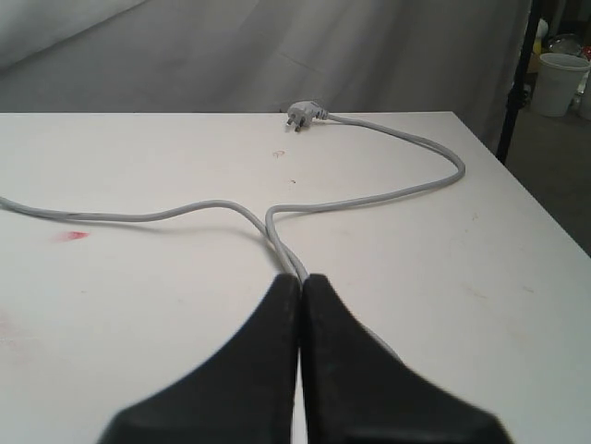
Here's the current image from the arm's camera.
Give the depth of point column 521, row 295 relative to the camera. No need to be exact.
38cm.
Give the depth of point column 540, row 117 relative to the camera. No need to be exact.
248cm.
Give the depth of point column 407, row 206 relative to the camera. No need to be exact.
48cm.
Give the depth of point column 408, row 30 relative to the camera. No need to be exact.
94cm.
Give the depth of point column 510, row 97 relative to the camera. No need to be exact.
87cm.
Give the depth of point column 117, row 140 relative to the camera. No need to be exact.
59cm.
